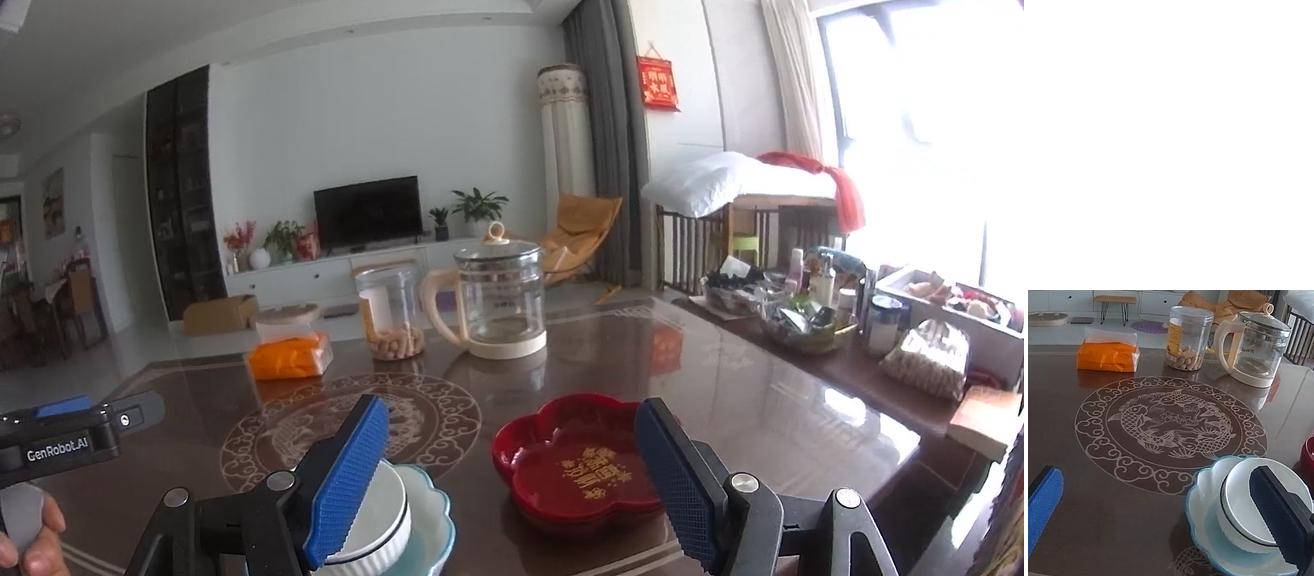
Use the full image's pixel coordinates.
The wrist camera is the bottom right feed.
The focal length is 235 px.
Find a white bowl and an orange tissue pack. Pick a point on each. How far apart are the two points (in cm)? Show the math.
White bowl: pixel (1239, 492), depth ≈ 23.4 cm
Orange tissue pack: pixel (1107, 356), depth ≈ 53.0 cm
Offset across the image ≈ 29.0 cm
Depth offset = 53.0 - 23.4 = 29.6 cm
Straight-line distance = √(offset across the image² + depth offset²) = √(29.0² + 29.6²) = 41.4 cm
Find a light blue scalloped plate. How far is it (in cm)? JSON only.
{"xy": [1199, 505], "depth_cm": 23.6}
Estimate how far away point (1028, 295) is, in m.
2.359
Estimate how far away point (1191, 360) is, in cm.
58.5
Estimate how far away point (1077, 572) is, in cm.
18.6
